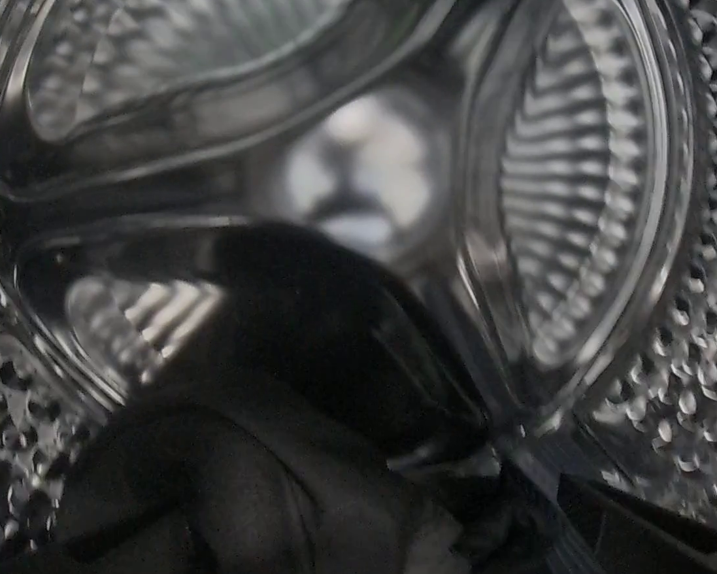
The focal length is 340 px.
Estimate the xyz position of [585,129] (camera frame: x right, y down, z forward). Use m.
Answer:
(0.158, -0.115, 0.199)

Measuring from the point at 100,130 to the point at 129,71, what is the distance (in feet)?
0.115

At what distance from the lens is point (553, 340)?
249mm

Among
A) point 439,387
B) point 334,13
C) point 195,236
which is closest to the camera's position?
point 334,13

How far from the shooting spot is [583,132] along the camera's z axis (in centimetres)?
19.8

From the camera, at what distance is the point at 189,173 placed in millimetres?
159

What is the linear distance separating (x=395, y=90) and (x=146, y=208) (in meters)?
0.141

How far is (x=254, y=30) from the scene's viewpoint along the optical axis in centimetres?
14.1

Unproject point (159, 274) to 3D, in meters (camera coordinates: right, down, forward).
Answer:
(-0.117, -0.009, 0.185)

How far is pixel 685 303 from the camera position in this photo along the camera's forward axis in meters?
0.188

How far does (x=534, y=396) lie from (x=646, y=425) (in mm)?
94

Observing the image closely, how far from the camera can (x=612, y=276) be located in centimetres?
23.5

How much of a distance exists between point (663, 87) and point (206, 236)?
0.335 metres

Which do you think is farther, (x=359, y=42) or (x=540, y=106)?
(x=540, y=106)

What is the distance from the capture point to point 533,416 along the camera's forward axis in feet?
0.832

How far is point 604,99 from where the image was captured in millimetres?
192

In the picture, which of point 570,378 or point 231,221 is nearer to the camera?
point 231,221

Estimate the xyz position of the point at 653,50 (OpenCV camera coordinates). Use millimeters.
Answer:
(214, -183, 167)

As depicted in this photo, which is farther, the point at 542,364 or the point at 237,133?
the point at 542,364

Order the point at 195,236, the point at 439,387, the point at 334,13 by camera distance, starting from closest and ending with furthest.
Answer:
the point at 334,13 → the point at 195,236 → the point at 439,387

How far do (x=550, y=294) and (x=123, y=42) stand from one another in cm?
31.9

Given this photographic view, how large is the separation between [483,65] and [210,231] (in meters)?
0.167

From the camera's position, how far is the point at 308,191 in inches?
6.61
